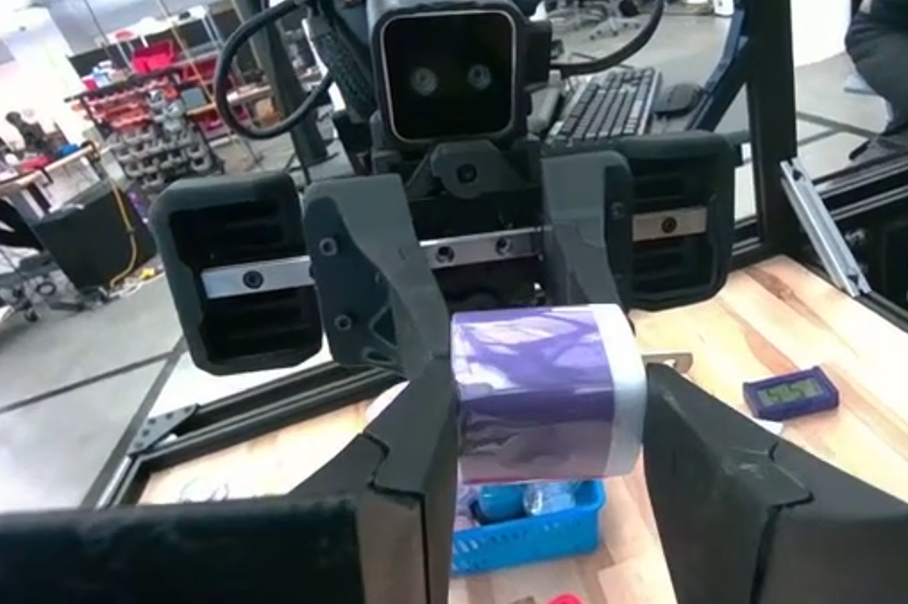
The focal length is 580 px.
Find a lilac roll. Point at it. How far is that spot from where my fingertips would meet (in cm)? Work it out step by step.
Where the fingertips would meet: at (566, 388), depth: about 11.0 cm
Lilac roll: at (549, 372), depth: about 9.7 cm
Forward = object depth - fingertip depth = 9.7 - 11.0 = -1.3 cm
Right of the fingertips: about -0.4 cm
Down from the fingertips: about -0.5 cm
Straight-line distance = sqrt(forward^2 + right^2 + down^2) = sqrt((-1.3)^2 + (-0.4)^2 + (-0.5)^2) = 1.4 cm
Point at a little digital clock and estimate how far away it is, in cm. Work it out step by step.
Pixel: (796, 395)
Opposite edges: (750, 405), (832, 386)
Size in pixels = sqrt((832 - 750)^2 + (405 - 386)^2) = 84 px
Real size: about 6.3 cm
Distance = focal length * real size / size in pixels = 580 * 6.3 / 84 = 43.5 cm
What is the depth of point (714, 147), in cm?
20.3
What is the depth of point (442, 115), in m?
0.187
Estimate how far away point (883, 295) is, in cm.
67.4
